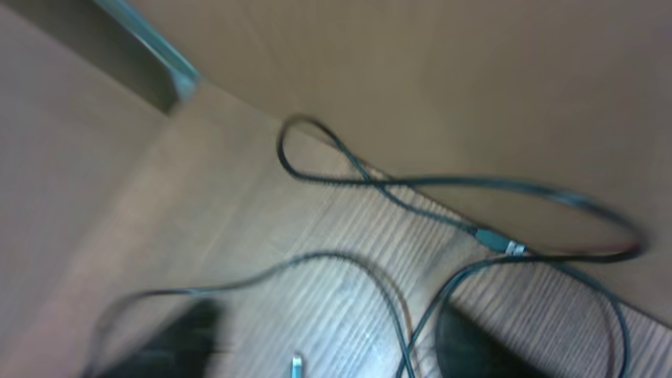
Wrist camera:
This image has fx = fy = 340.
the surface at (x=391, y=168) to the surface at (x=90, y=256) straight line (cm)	39.5
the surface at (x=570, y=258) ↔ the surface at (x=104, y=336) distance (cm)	48.2
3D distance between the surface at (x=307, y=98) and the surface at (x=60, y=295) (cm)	41.1
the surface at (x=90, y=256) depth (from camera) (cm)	43.0
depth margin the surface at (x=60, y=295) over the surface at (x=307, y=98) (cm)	14.5
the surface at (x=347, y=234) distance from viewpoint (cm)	35.5
